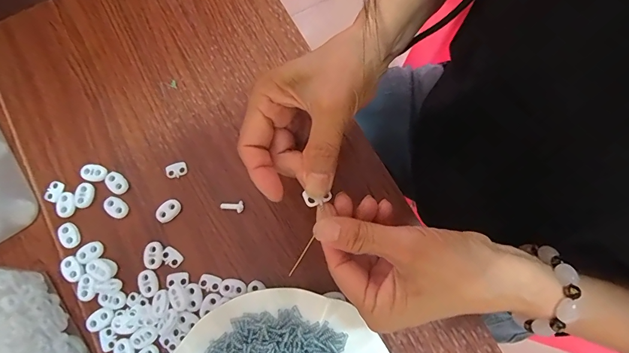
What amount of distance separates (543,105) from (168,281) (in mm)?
398

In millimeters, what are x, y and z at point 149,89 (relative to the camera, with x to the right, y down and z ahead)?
(-162, -85, 351)

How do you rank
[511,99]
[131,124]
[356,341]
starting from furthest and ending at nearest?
[511,99], [131,124], [356,341]

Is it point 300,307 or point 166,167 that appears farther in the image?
point 166,167

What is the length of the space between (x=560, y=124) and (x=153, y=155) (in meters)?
0.40

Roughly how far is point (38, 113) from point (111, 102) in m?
0.07

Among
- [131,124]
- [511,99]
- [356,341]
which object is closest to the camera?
[356,341]

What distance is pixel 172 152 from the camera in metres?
0.34

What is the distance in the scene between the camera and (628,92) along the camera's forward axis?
12.56 inches

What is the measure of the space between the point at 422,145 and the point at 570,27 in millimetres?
181

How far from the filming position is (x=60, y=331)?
0.28m

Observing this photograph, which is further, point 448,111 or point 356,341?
point 448,111

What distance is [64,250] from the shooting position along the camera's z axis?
1.027 ft

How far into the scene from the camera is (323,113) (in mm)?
223

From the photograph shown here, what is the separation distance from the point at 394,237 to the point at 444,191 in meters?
0.22

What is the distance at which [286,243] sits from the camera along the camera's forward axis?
12.41 inches

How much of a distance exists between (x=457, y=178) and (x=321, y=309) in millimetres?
219

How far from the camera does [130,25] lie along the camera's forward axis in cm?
36.9

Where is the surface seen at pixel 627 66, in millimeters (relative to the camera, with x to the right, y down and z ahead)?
(281, -99, 321)

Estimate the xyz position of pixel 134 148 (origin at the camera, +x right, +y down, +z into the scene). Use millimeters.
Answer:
(-169, -26, 336)

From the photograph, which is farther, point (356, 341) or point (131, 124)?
point (131, 124)

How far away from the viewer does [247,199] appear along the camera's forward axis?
12.67 inches

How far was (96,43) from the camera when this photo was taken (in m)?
0.36
